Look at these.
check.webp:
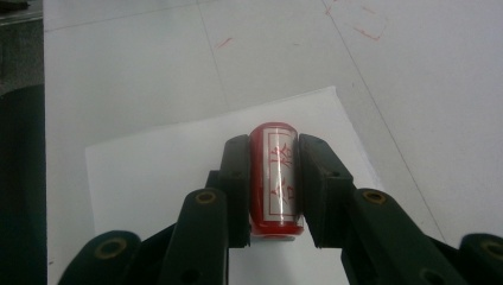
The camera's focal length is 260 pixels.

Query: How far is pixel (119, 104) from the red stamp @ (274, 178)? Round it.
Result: Around 12 cm, point to point.
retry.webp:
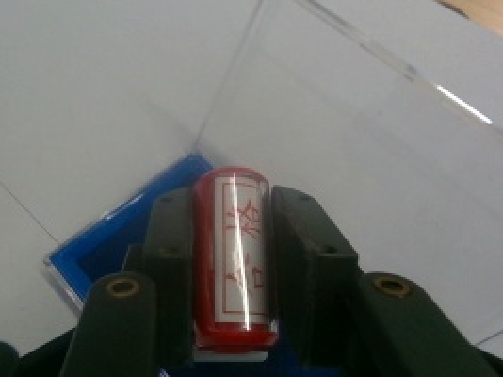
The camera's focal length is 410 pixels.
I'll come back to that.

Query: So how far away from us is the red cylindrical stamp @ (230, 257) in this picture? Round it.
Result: Its depth is about 9 cm.
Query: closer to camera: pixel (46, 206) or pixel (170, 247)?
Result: Pixel (170, 247) is nearer.
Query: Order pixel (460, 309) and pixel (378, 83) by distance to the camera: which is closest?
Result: Pixel (460, 309) is the nearer one.
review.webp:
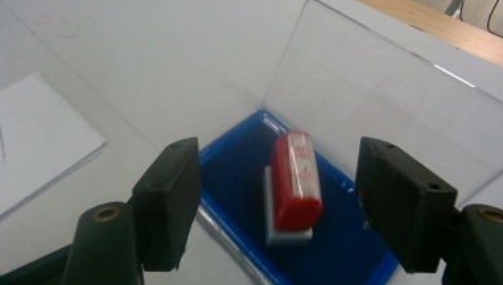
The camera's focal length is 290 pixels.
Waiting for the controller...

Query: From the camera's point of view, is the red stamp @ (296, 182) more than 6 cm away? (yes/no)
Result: Yes.
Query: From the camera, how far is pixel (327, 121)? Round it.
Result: It's about 22 cm away.
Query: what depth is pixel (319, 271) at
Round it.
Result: It's roughly 16 cm from the lens.
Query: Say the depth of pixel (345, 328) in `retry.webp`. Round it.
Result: 8 cm.
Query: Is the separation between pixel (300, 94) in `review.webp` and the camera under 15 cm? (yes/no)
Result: No.
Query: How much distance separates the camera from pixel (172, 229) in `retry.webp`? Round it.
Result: Depth: 8 cm.
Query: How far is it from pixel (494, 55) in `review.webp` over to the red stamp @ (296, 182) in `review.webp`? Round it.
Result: About 35 cm apart.
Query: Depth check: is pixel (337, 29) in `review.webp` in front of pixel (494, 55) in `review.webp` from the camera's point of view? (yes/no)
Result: Yes.
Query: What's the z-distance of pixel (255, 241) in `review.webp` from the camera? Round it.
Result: Around 16 cm.
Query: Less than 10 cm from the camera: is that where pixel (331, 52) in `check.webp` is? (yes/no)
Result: No.
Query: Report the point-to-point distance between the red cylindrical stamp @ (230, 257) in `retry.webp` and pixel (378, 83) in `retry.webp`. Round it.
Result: That's roughly 21 cm.
